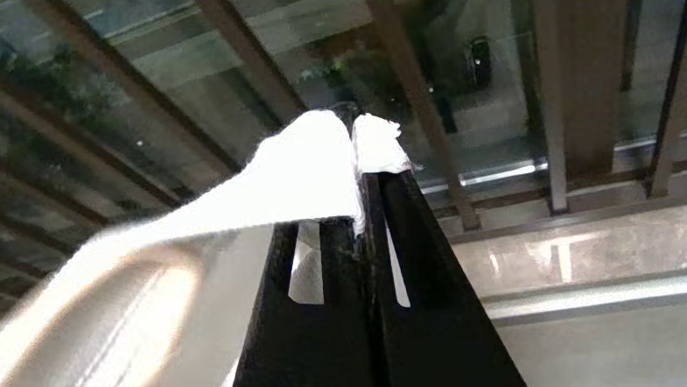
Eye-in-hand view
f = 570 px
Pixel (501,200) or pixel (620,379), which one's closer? pixel (501,200)
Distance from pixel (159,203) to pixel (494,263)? approximately 20.6 inches
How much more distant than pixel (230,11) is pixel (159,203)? approximately 12.6 inches
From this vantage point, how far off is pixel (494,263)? approximately 36.3 inches
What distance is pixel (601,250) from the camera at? approximately 34.7 inches
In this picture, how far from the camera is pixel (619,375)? approximately 41.2 inches
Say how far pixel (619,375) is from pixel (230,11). approximately 36.5 inches
